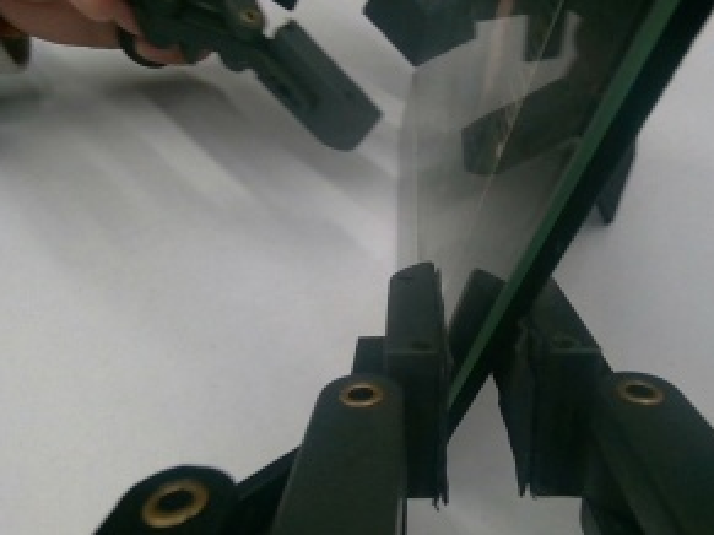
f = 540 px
[request] Determine the additional camera distance of pixel (116, 72) over pixel (165, 249). No need to be exact. Don't use digits.
[reply] nine centimetres
[request] What distance is pixel (288, 89) from the camera at? No need to be exact. Don't use digits.
[reply] eighteen centimetres
[request] If I'm looking through this camera, how far away is pixel (599, 290)? No need to be exact. Don't use digits.
[reply] seventeen centimetres
